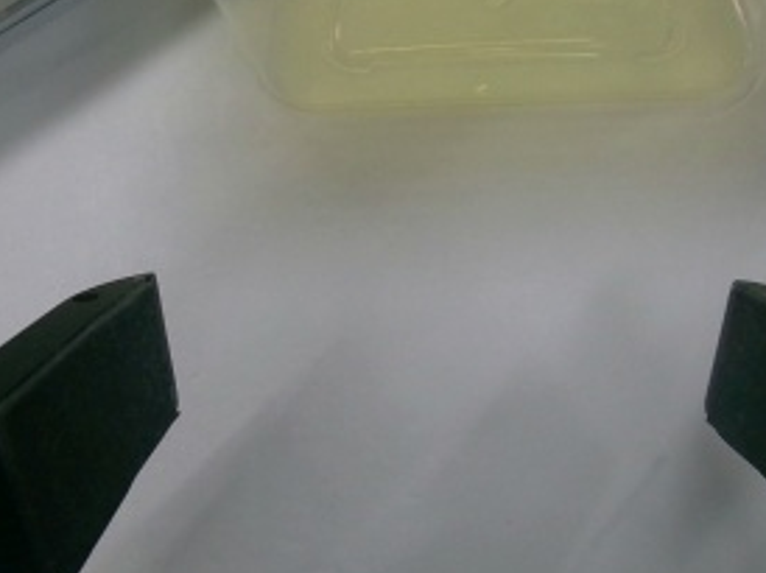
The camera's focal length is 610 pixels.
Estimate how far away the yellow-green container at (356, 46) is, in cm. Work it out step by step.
Real size ≈ 13.8 cm
Edges: (244, 46), (759, 46)
Apparent size = 759 - 244 = 515 px
Depth = focal length × real size / apparent size = 610 × 13.8 / 515 = 16.3 cm
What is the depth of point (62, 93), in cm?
16.3
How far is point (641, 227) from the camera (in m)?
0.14
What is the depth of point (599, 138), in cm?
14.9
